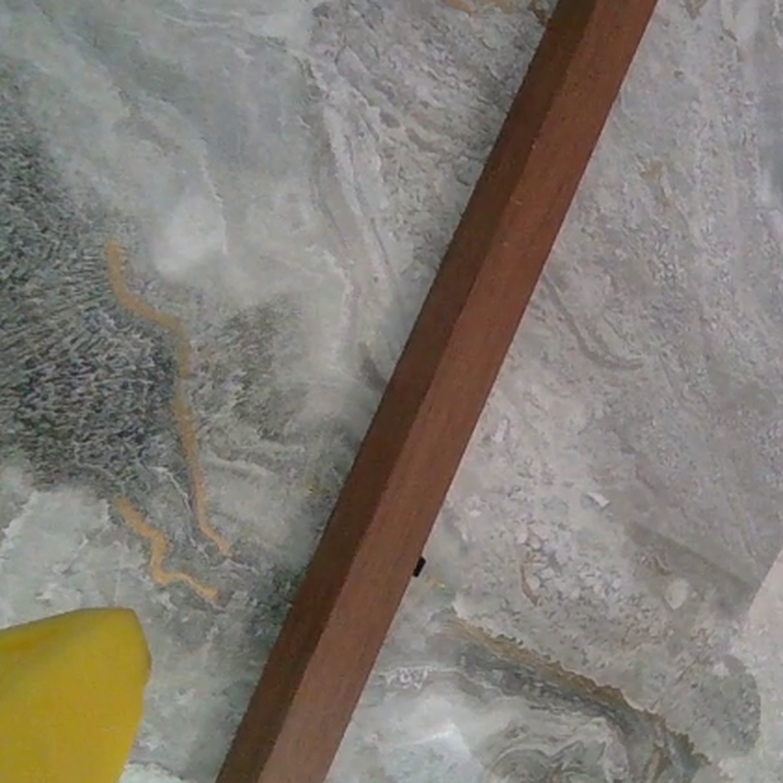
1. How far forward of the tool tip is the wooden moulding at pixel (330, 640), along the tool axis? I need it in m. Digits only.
0.04
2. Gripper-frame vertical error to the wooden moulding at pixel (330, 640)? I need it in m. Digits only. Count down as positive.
0.04
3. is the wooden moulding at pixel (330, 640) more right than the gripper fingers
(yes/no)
No
